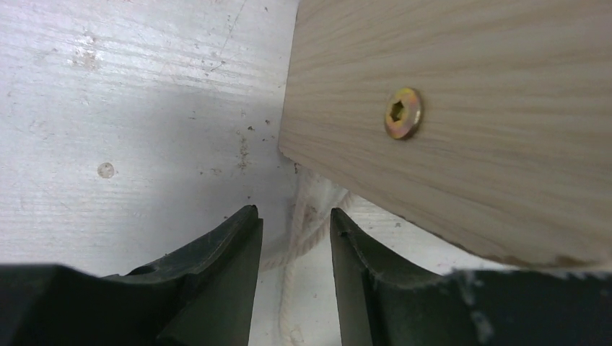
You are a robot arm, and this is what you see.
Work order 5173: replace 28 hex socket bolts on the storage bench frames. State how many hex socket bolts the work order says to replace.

28 bolts

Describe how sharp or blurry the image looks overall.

The image is somewhat soft and low in detail.

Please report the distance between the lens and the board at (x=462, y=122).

I'd say 57 mm.

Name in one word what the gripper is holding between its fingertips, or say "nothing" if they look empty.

Nothing

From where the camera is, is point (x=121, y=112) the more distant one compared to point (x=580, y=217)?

yep

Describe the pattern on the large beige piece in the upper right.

Wood grain streaks

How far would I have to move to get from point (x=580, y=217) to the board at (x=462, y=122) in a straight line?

It's about 24 mm.

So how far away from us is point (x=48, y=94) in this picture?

It's roughly 125 mm from the lens.

